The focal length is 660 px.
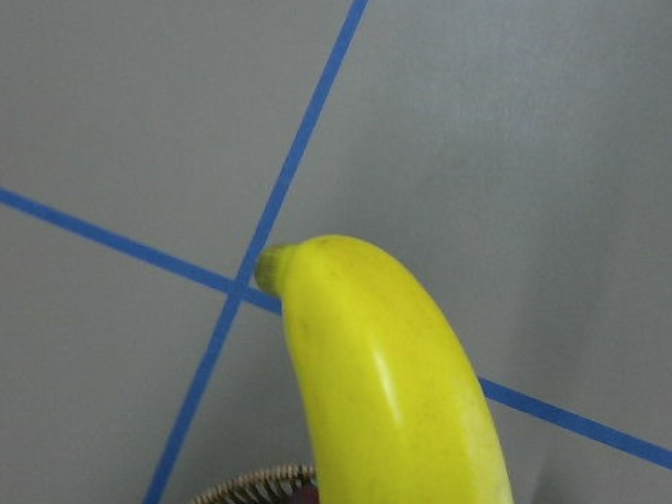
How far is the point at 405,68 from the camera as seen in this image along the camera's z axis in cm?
45.1

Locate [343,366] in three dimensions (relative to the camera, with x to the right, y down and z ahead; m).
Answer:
(0.002, 0.026, 0.147)

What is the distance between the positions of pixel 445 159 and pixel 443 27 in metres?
0.097

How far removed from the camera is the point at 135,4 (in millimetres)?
495

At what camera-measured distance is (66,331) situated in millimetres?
455

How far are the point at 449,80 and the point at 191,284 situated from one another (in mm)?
225

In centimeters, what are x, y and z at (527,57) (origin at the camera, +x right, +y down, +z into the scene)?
(13.1, -13.3, 43.8)

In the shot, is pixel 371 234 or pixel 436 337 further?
pixel 371 234

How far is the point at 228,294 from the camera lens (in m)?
0.442

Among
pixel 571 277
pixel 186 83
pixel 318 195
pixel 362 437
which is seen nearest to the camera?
pixel 362 437

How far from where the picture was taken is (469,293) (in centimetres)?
41.6

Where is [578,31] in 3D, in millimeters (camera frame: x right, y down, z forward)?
(166, -150, 436)

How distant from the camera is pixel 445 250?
42.4 cm

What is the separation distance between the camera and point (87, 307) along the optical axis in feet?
1.497

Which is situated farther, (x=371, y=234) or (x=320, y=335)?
(x=371, y=234)

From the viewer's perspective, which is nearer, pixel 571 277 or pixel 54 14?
pixel 571 277

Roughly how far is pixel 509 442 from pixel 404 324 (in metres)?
0.282

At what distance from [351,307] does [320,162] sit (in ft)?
1.002

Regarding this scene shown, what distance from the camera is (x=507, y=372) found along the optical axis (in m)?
0.404

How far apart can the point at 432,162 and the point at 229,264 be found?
0.153 m

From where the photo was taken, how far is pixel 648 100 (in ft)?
1.378

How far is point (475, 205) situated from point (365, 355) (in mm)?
299

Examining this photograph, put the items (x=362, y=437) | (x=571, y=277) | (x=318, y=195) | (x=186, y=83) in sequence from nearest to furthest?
1. (x=362, y=437)
2. (x=571, y=277)
3. (x=318, y=195)
4. (x=186, y=83)
